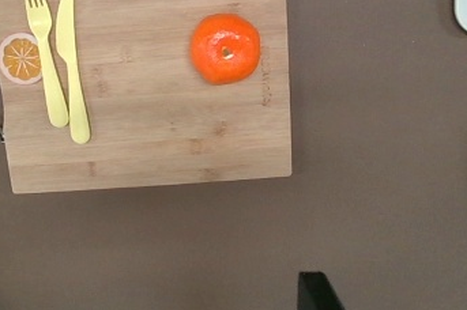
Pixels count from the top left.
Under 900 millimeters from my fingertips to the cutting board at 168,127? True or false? true
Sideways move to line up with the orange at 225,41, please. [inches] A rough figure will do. right by 2 inches
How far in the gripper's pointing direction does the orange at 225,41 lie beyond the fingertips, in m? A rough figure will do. 0.38 meters
